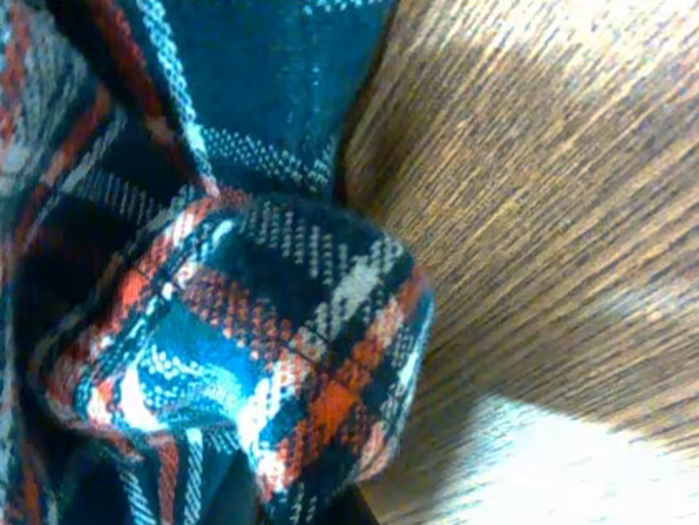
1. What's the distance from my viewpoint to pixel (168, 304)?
approx. 0.074 metres
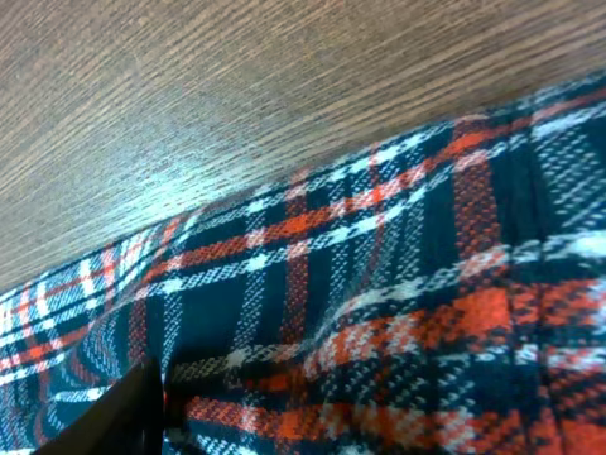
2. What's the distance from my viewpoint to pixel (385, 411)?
approx. 0.071 metres
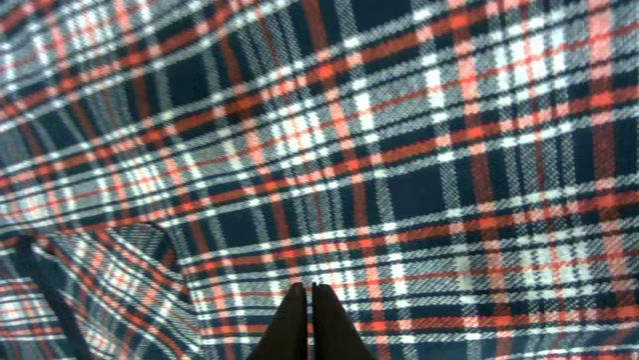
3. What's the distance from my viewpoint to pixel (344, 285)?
approx. 0.154 metres
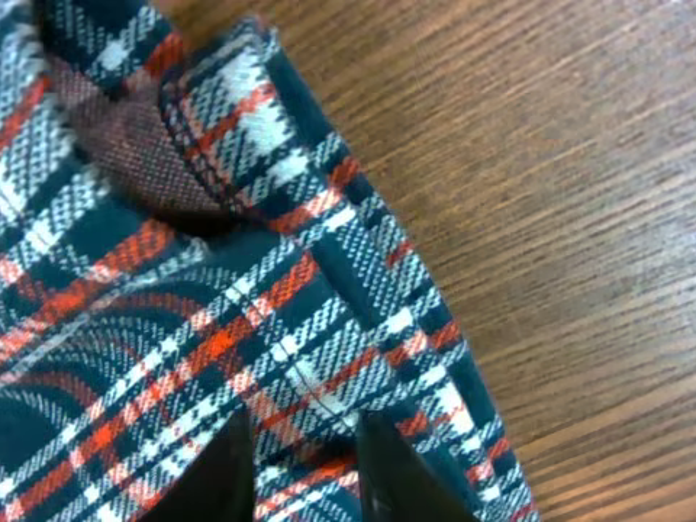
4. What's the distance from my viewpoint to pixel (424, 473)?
approx. 0.067 metres
